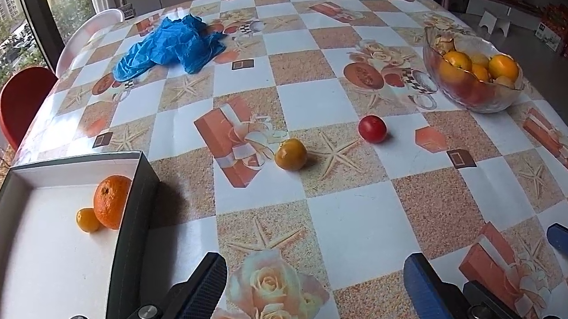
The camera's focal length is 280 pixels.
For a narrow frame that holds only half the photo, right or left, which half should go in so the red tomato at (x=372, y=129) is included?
right
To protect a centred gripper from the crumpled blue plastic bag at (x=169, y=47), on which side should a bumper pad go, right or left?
left
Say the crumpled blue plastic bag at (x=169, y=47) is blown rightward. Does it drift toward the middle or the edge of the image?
the middle
